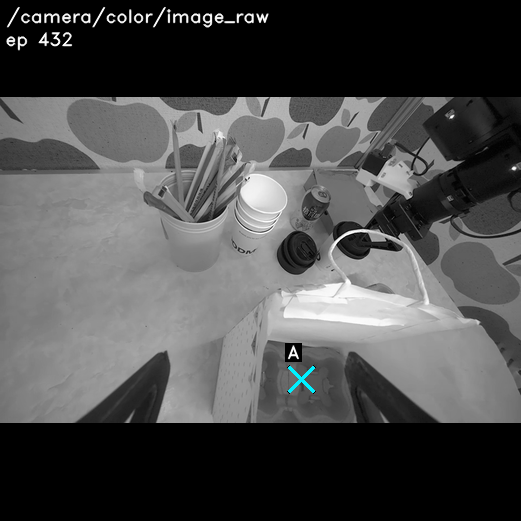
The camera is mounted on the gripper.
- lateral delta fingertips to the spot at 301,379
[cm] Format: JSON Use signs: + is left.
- {"left_cm": -8.6}
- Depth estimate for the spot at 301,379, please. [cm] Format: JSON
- {"estimate_cm": 33.6}
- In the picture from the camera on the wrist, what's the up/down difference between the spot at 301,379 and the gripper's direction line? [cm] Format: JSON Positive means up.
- {"up_cm": -25.2}
